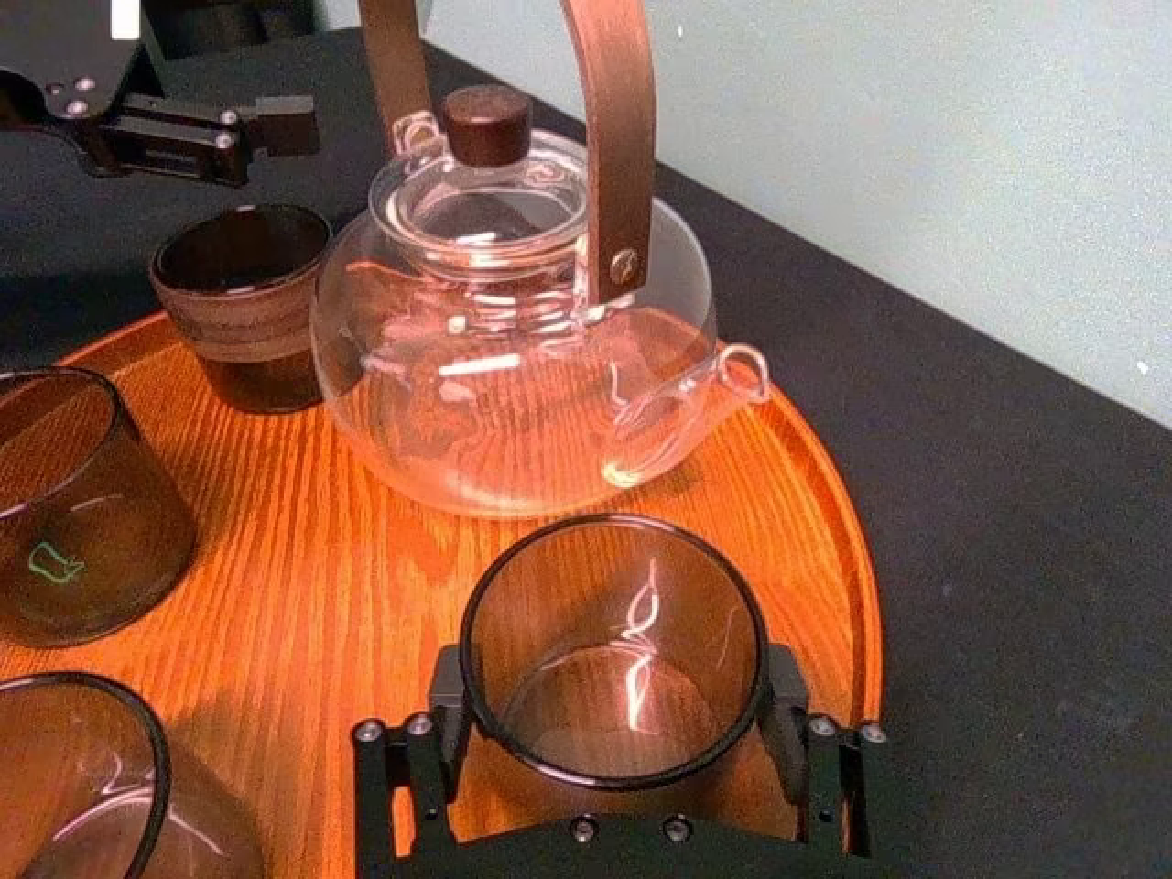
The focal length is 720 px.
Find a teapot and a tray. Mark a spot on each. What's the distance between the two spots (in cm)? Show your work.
Teapot: pixel (522, 361), depth ≈ 21.0 cm
Tray: pixel (306, 621), depth ≈ 22.7 cm
Gap in the image plane ≈ 10.6 cm
Depth gap = 22.7 - 21.0 = 1.7 cm
Distance = √(gap in the image plane² + depth gap²) = √(10.6² + 1.7²) = 10.7 cm
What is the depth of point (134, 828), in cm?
18.2
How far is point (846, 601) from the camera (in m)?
0.225
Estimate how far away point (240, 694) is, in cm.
20.9
